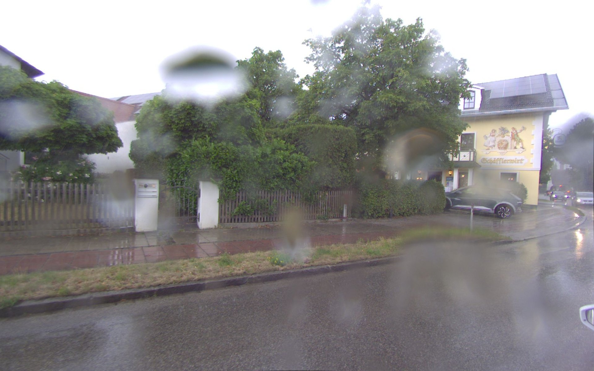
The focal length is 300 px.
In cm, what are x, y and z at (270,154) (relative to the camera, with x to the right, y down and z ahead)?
(-91, -102, 966)

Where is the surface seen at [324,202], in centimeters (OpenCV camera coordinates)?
(91, 53, 1109)

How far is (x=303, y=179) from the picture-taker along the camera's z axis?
10.3 m

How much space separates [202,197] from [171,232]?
1199 mm

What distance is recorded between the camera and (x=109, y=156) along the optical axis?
27516 millimetres

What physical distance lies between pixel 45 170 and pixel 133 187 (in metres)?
4.50

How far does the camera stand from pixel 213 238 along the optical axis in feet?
27.8

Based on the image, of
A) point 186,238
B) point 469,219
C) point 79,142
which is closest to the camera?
point 186,238

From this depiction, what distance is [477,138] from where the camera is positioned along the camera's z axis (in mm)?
23574

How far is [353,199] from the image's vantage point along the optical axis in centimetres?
1251

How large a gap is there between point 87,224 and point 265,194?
4601mm

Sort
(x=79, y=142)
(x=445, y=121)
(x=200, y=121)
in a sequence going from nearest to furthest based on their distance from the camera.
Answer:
1. (x=200, y=121)
2. (x=79, y=142)
3. (x=445, y=121)

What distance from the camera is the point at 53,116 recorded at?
910 cm

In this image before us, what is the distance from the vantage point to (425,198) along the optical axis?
14.5 metres

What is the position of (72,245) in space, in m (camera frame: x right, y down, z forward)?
(-4.98, 1.22, 6.69)

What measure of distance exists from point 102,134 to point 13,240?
574cm

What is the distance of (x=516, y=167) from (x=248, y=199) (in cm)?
2179

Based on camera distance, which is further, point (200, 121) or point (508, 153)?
point (508, 153)

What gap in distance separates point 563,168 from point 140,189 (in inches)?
3817

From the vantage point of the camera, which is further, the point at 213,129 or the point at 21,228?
the point at 213,129

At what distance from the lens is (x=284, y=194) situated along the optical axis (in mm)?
9968

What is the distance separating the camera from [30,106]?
29.0 feet

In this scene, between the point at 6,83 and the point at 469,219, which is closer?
the point at 6,83
